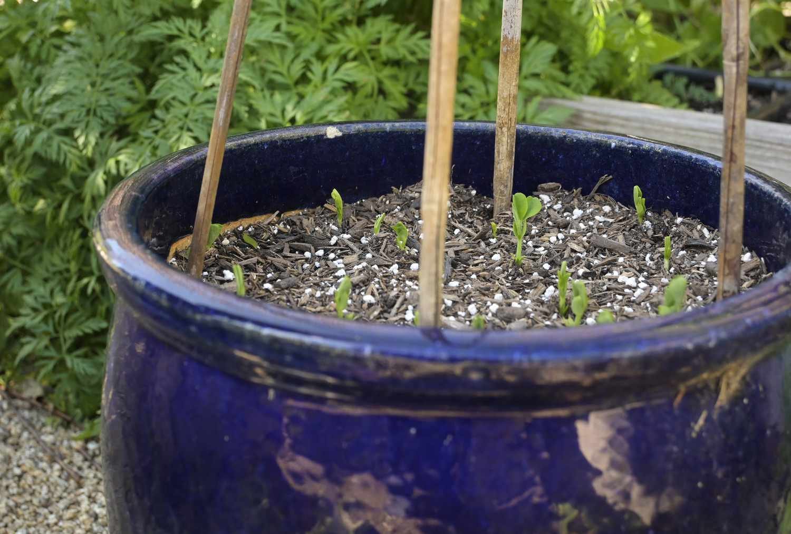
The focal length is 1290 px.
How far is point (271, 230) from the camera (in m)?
0.96
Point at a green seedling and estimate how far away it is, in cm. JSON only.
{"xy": [521, 219], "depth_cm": 90.4}
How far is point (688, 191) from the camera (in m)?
0.94
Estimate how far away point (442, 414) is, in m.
0.67
